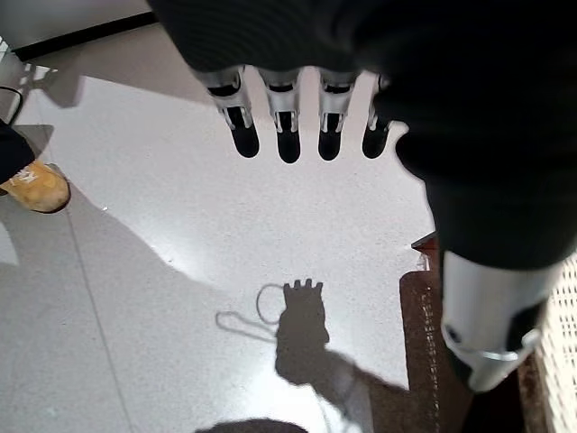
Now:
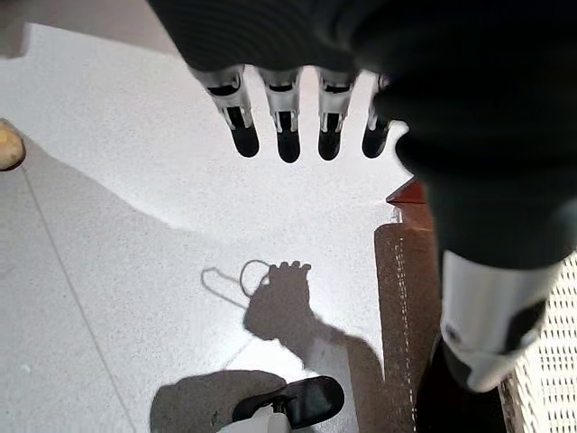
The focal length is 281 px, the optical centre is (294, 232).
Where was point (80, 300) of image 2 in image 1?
[108, 343]
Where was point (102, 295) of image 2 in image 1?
[128, 338]
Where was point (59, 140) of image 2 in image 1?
[101, 185]
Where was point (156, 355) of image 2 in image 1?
[175, 405]
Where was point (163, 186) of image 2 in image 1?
[193, 230]
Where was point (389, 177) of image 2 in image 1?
[415, 221]
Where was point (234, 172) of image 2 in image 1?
[260, 216]
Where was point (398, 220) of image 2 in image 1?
[425, 268]
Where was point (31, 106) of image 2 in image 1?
[78, 153]
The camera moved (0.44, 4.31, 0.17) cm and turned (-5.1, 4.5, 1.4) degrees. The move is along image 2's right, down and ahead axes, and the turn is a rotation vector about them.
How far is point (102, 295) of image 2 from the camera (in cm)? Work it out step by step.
In image 1: (128, 338)
Lens distortion: small
Corrected for the turn = (128, 338) rotated by (5.1, -4.5, -1.4) degrees = (105, 319)
Disparity in y = 319 - 295 = 24 px
Pixels from centre = 319 - 232 = 87 px
Depth = (focal length * move down - pixels from centre * move ahead) / disparity = (281 * 4.31 - 87 * 0.17) / 24 = (1211.11 - 14.79) / 24 = 1196.32 / 24 = 49.8 cm
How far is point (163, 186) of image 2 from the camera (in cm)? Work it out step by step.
In image 1: (193, 230)
Lens distortion: small
Corrected for the turn = (193, 230) rotated by (5.1, -4.5, -1.4) degrees = (166, 207)
Disparity in y = 207 - 186 = 21 px
Pixels from centre = 207 - 232 = -25 px
Depth = (focal length * move down - pixels from centre * move ahead) / disparity = (281 * 4.31 - (-25) * 0.17) / 21 = (1211.11 - (-4.25)) / 21 = 1215.36 / 21 = 57.9 cm
